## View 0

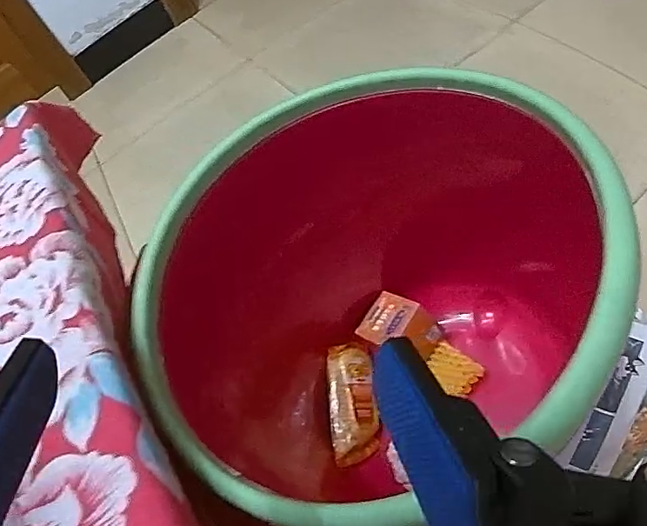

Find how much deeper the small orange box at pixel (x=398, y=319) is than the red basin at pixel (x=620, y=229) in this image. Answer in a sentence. In this image, the small orange box at pixel (x=398, y=319) is behind the red basin at pixel (x=620, y=229) by roughly 0.244 metres.
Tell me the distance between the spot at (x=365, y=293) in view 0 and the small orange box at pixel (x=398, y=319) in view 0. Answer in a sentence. The distance from the spot at (x=365, y=293) in view 0 to the small orange box at pixel (x=398, y=319) in view 0 is 0.040 metres.
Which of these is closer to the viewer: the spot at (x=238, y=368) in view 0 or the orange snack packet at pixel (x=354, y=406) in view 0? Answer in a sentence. Of the spot at (x=238, y=368) in view 0 and the orange snack packet at pixel (x=354, y=406) in view 0, the lower depth value goes to the spot at (x=238, y=368) in view 0.
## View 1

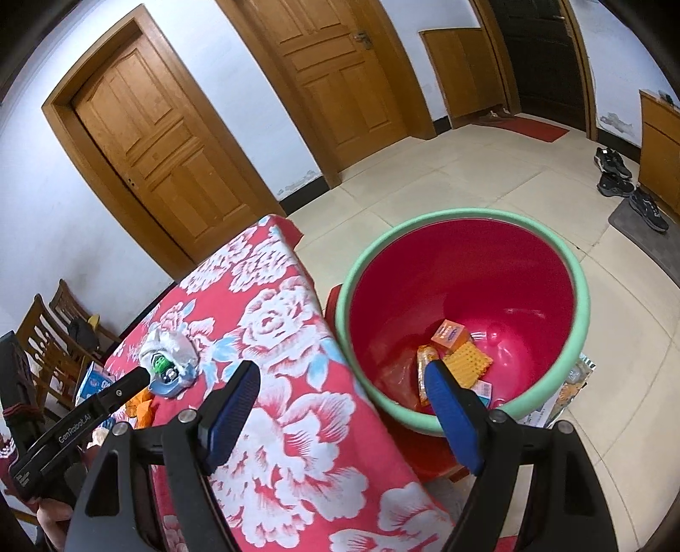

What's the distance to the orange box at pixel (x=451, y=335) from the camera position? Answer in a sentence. The depth of the orange box at pixel (x=451, y=335) is 0.386 metres.
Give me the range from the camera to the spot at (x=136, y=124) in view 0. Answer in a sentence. The camera's distance to the spot at (x=136, y=124) in view 0 comes out to 1.372 metres.
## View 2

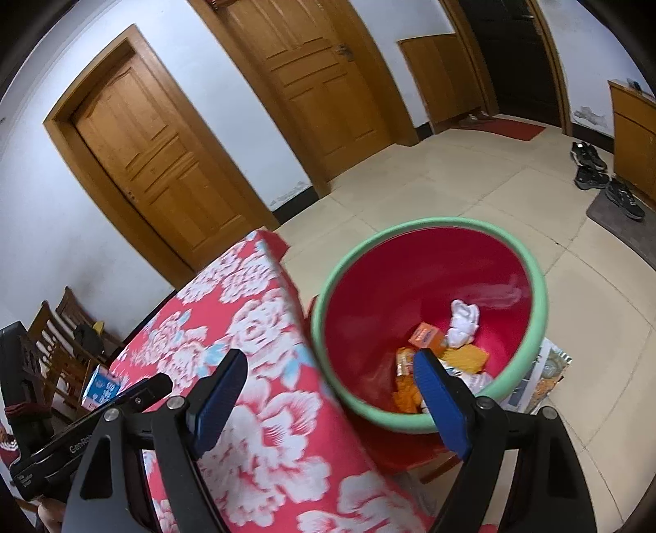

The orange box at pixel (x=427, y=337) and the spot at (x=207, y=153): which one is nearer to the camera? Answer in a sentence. For the orange box at pixel (x=427, y=337) versus the spot at (x=207, y=153), closer to the camera is the orange box at pixel (x=427, y=337).
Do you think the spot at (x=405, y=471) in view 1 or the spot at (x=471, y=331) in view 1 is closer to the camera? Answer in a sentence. Comparing the spot at (x=405, y=471) in view 1 with the spot at (x=471, y=331) in view 1, the nearer to the camera is the spot at (x=405, y=471) in view 1.
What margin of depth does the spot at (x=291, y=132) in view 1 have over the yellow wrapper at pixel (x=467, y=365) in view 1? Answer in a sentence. Seen from the camera, the spot at (x=291, y=132) in view 1 lies further off than the yellow wrapper at pixel (x=467, y=365) in view 1 by about 1.046 metres.
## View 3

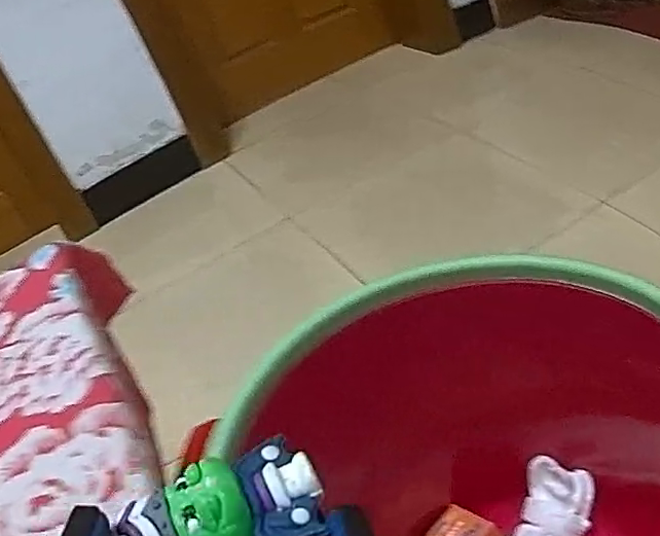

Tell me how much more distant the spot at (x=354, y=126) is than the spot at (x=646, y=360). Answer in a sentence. Compared with the spot at (x=646, y=360), the spot at (x=354, y=126) is farther from the lens by 1.486 metres.
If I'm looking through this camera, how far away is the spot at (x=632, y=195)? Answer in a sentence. Measured from the camera, the spot at (x=632, y=195) is 1.195 metres away.
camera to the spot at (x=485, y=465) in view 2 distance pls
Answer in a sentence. The distance between the lens and the spot at (x=485, y=465) in view 2 is 0.044 metres.
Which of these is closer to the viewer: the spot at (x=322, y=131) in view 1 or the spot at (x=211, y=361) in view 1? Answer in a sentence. Comparing the spot at (x=322, y=131) in view 1 with the spot at (x=211, y=361) in view 1, the nearer to the camera is the spot at (x=211, y=361) in view 1.
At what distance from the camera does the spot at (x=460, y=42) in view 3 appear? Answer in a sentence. The spot at (x=460, y=42) in view 3 has a depth from the camera of 2.065 metres.
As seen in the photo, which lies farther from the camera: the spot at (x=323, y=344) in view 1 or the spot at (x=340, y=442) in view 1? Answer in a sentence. Comparing how far the spot at (x=323, y=344) in view 1 and the spot at (x=340, y=442) in view 1 are from the camera, the farther is the spot at (x=323, y=344) in view 1.
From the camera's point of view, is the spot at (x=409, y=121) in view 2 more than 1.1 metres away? Yes.
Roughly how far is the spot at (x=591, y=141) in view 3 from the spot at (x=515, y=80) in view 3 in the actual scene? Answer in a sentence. The spot at (x=591, y=141) in view 3 and the spot at (x=515, y=80) in view 3 are 0.427 metres apart.
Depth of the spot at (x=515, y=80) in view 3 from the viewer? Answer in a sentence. The estimated depth of the spot at (x=515, y=80) in view 3 from the camera is 1.737 metres.
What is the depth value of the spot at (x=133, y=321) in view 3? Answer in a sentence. The estimated depth of the spot at (x=133, y=321) in view 3 from the camera is 1.343 metres.
